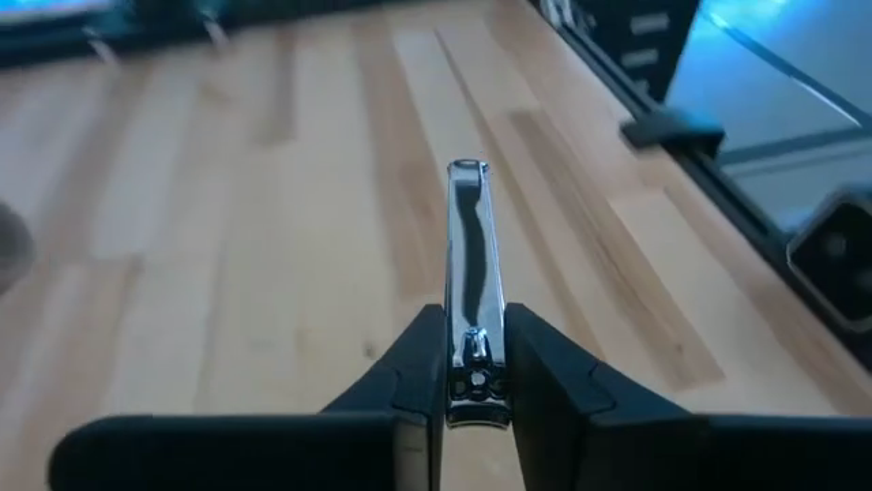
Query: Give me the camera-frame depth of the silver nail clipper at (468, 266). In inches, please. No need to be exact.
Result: I'd say 4 inches.
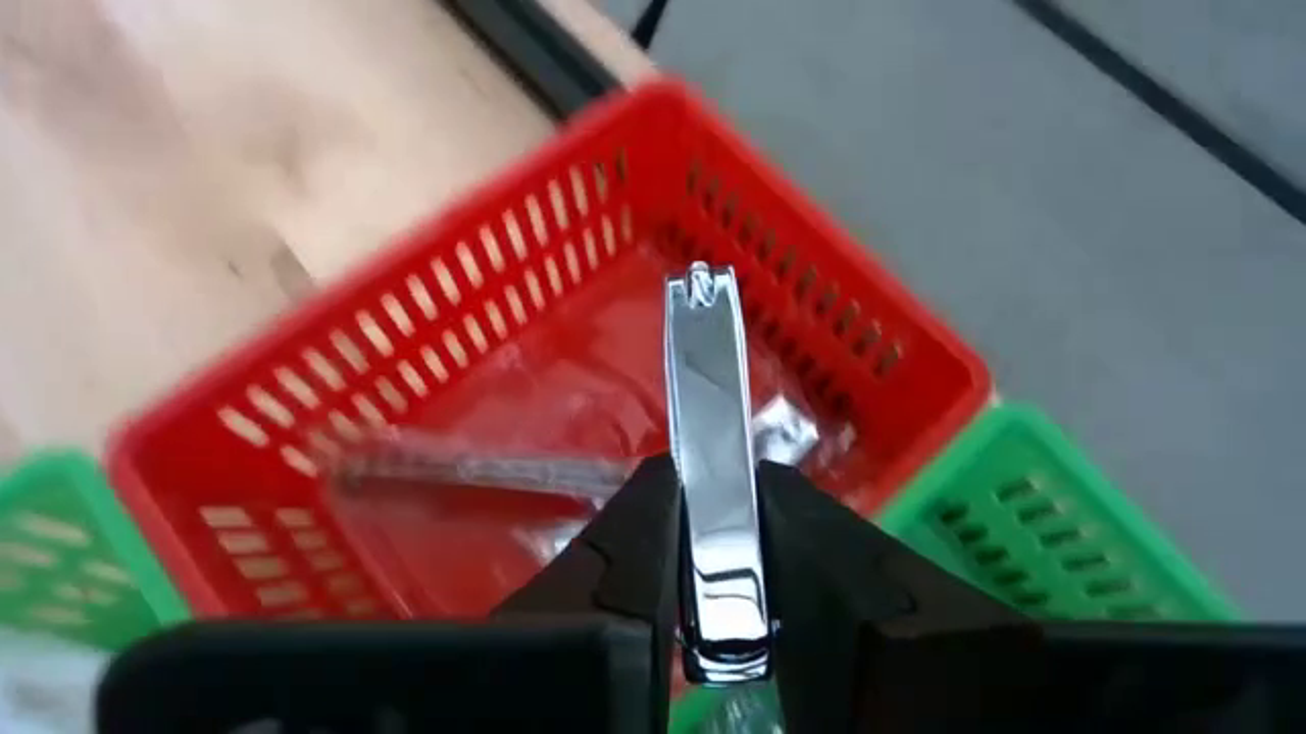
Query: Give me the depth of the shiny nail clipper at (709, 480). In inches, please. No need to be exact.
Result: I'd say 4 inches.
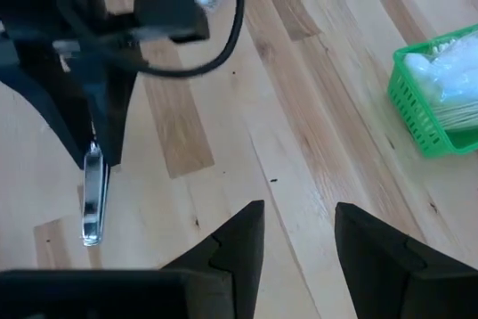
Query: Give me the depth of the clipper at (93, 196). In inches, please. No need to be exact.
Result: I'd say 7 inches.
